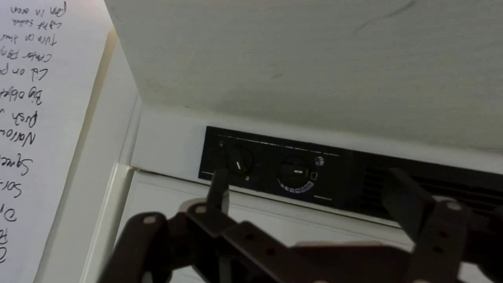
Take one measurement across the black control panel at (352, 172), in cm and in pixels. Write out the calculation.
Real size ~ 5.0 cm
Edge pixels: (346, 211), (356, 151)
Size in the image = sqrt((356 - 346)**2 + (211 - 151)**2) = 61 px
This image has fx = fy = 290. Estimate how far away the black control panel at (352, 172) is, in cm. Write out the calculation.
Depth = focal length * real size / size in the image = 290 * 5.0 / 61 = 23.8 cm
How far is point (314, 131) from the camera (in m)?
0.245
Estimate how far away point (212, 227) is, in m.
0.102
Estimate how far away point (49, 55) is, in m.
0.353
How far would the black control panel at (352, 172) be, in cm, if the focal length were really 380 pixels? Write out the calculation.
Depth = focal length * real size / size in the image = 380 * 5.0 / 61 = 31.1 cm
